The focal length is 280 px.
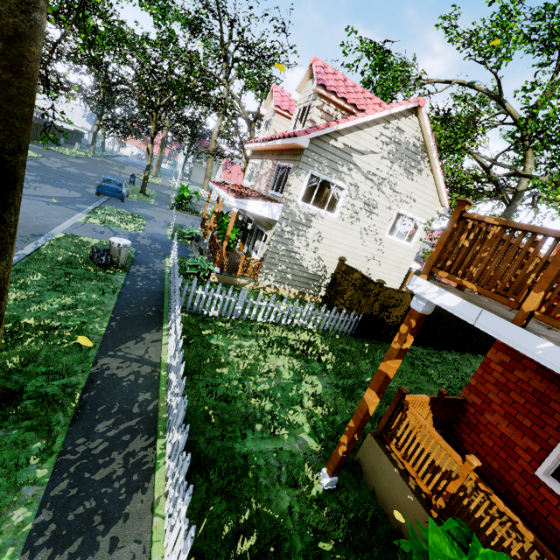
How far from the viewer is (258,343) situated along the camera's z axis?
8.17m

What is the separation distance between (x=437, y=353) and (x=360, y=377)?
694 centimetres

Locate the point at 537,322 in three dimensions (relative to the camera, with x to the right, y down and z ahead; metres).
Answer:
(3.44, 0.57, 3.74)

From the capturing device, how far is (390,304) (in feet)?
36.9

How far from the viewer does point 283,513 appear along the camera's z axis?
13.1 ft

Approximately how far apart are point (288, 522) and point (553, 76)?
3060 centimetres

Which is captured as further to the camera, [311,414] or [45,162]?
[45,162]

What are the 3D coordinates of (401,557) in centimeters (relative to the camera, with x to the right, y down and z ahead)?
(125, 286, 288)

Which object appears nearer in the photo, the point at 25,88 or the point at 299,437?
the point at 25,88

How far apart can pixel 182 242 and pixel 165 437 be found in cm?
1240

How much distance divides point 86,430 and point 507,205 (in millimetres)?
28536

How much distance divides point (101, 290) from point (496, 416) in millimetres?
9912

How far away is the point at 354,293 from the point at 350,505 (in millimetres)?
8202

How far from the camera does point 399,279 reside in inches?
595

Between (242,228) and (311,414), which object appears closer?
(311,414)

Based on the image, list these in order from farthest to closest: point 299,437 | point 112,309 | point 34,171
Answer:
point 34,171
point 112,309
point 299,437

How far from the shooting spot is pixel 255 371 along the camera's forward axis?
693 cm

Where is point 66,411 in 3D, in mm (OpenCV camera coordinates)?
(-3405, 2096, 4457)

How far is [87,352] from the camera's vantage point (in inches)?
225

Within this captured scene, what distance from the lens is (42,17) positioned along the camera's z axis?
286 centimetres

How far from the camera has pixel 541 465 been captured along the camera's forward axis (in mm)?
4496

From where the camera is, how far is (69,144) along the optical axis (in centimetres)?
4553

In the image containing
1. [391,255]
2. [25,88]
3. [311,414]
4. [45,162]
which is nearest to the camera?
[25,88]
